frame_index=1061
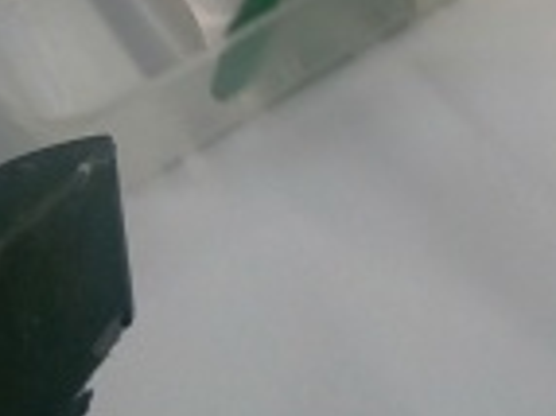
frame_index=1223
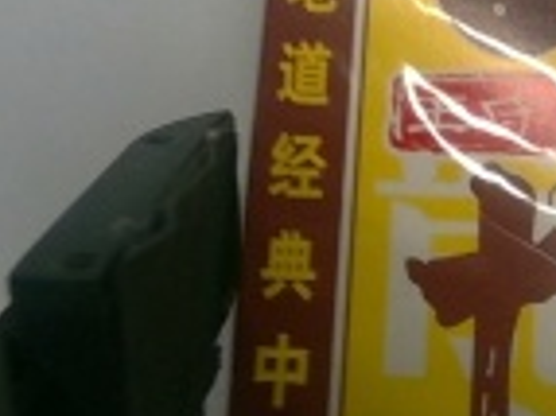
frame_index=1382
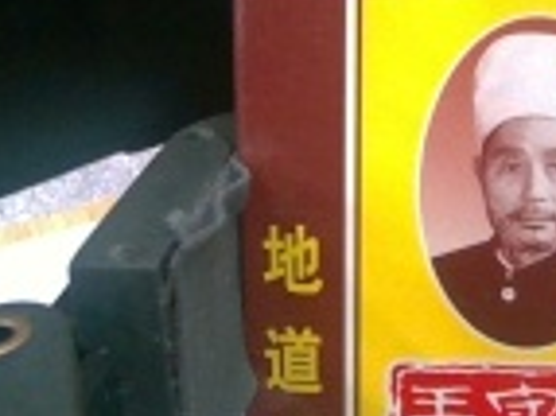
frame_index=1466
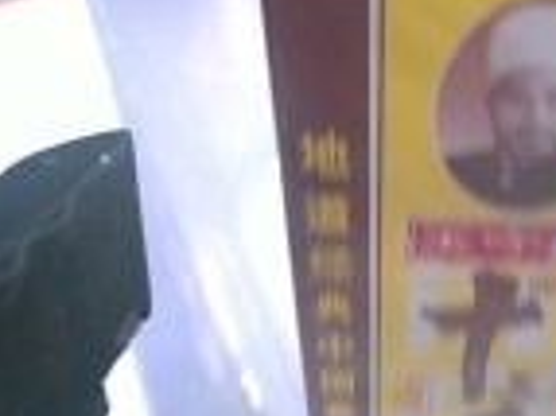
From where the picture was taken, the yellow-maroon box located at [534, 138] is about 10.2 centimeters away.
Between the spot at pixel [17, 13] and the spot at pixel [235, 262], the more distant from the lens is the spot at pixel [17, 13].
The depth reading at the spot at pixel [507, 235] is 11.7 centimeters.
